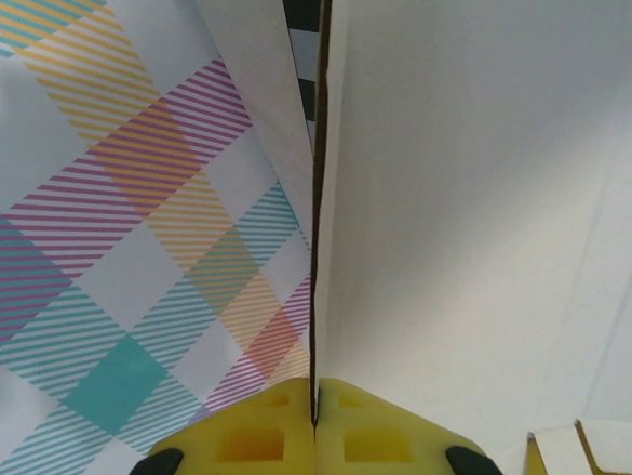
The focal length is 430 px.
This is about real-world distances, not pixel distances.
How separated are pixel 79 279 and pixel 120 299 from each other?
0.164 ft

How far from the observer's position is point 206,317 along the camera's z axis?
0.53 meters

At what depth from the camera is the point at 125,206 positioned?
1.351ft

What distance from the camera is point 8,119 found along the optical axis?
0.32m

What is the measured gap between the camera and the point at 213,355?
0.56 metres

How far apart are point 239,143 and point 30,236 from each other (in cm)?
23.9

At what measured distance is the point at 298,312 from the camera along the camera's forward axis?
0.68 m

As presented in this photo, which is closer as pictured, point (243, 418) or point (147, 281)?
point (243, 418)

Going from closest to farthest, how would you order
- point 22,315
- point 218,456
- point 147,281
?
1. point 218,456
2. point 22,315
3. point 147,281

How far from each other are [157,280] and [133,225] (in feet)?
0.23

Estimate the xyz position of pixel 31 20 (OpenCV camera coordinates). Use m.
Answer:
(-0.217, -0.166, 0.317)

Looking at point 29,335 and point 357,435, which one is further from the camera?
point 29,335

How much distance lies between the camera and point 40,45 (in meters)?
0.33

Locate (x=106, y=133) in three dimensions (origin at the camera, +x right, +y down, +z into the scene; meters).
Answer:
(-0.191, -0.094, 0.380)

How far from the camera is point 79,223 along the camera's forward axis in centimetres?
38.1

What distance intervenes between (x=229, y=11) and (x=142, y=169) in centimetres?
17.1

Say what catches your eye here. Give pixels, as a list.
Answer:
- upright white panel (473,197)

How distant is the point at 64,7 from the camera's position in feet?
1.09
